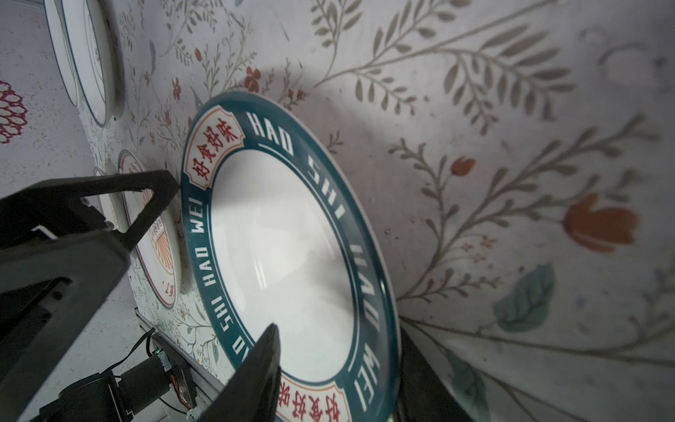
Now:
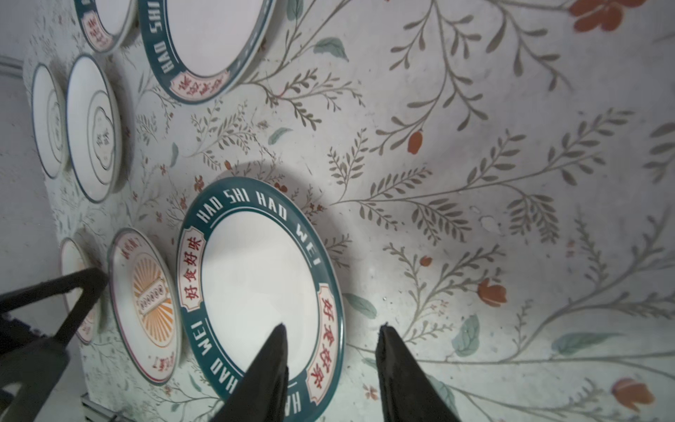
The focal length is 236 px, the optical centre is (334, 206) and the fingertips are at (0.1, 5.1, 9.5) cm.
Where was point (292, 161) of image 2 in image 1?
[264, 26]
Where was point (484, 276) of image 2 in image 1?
[587, 190]
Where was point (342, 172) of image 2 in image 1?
[330, 22]
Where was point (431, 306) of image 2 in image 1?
[463, 246]
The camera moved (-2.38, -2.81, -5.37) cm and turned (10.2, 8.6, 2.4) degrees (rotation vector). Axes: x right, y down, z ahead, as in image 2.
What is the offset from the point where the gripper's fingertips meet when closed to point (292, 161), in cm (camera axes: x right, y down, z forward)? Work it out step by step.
Match in image 1: (264, 26)
Lens distortion: small
With the camera's turn undone = (264, 26) rotated by (-10.2, -8.6, -2.4) degrees = (227, 81)
Parallax in y = 81 - 161 = -80 px
Pixels from centre = 81 - 206 = -125 px
Depth = (focal length · move down - pixels from centre · move ahead) / parallax = (236 · (-2.81) - (-125) · (-5.37)) / (-80) = (-663.16 - 671.25) / (-80) = -1334.41 / (-80) = 16.7 cm
Right of the camera ≈ -2.9 cm
Down from the camera ≈ -2.9 cm
From the fingertips = (right, down, depth) - fingertips = (-2.9, -2.9, 16.7) - (0.1, 5.1, 9.5) = (-3.0, -8.0, 7.2) cm
Between the fingers? no
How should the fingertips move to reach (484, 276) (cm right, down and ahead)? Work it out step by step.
Match in image 1: (587, 190)
Lens distortion: small, but non-square pixels can throw off triangulation
Depth by eye ≈ 12.0 cm
Right of the camera ≈ 7.6 cm
Down from the camera ≈ 3.3 cm
From the fingertips = (right, down, depth) - fingertips = (7.6, 3.3, 12.0) - (0.1, 5.1, 9.5) = (7.5, -1.8, 2.5) cm
Between the fingers? no
